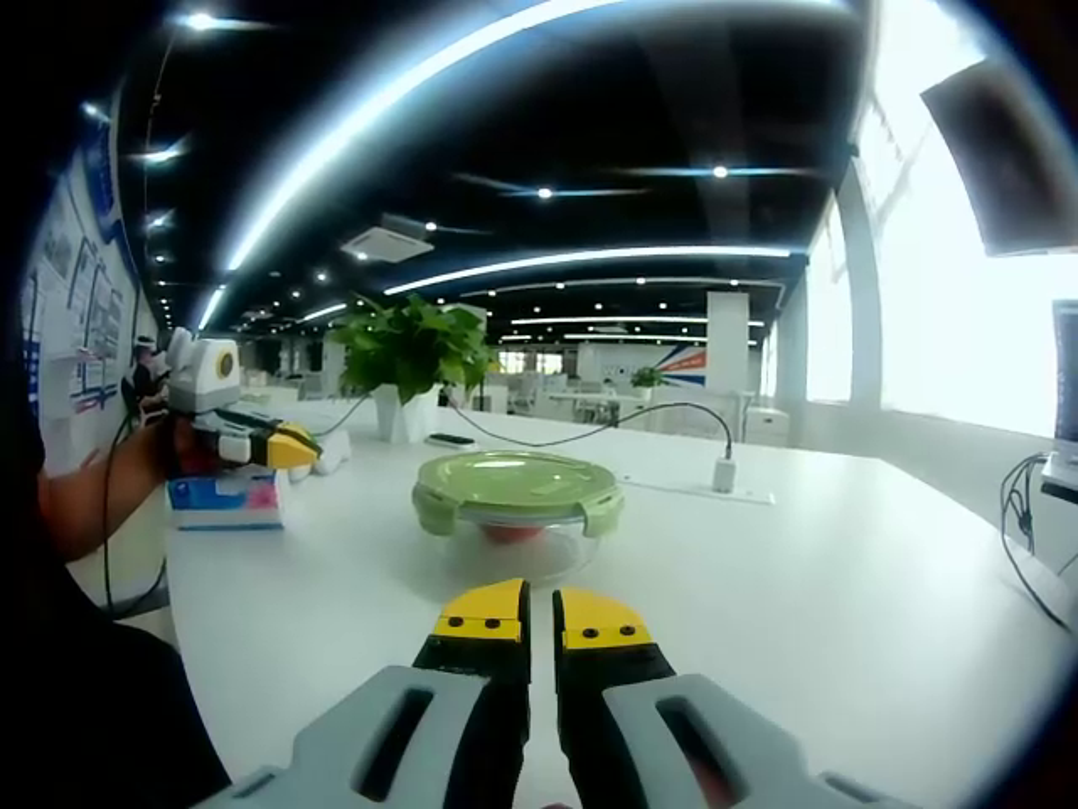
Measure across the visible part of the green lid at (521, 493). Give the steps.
Physical size ≈ 15.4 cm
Edges: (413, 492), (622, 494)
Size in the image = √((622 − 413)² + (494 − 492)²) = 209 px
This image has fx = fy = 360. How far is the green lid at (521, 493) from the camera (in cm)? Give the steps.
Depth = focal length × physical size ÷ size in the image = 360 × 15.4 ÷ 209 = 26.5 cm
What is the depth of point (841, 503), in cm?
42.1
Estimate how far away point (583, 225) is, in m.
3.629
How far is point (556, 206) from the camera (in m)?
3.312
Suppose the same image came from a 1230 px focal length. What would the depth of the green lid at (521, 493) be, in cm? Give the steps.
Depth = focal length × physical size ÷ size in the image = 1230 × 15.4 ÷ 209 = 90.6 cm
